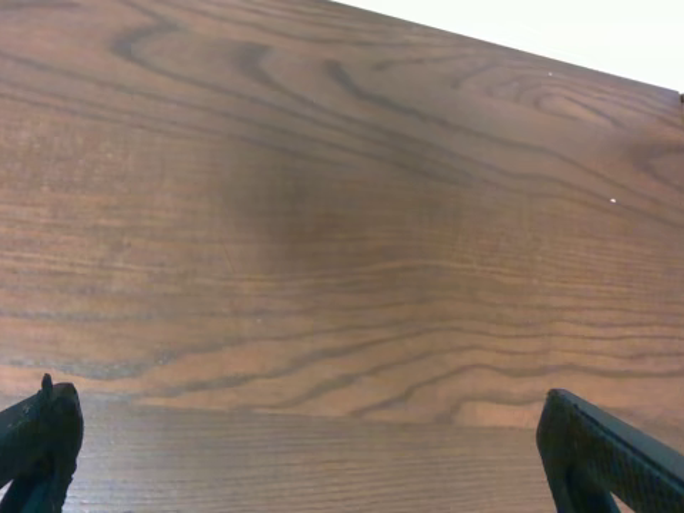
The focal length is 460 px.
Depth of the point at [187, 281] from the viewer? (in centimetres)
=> approx. 31.2cm
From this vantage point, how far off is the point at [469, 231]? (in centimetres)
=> approx. 39.3cm
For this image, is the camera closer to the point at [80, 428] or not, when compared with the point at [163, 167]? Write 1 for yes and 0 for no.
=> 1
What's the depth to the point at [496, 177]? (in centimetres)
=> approx. 41.7cm
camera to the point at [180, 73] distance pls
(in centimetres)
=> approx. 35.0cm
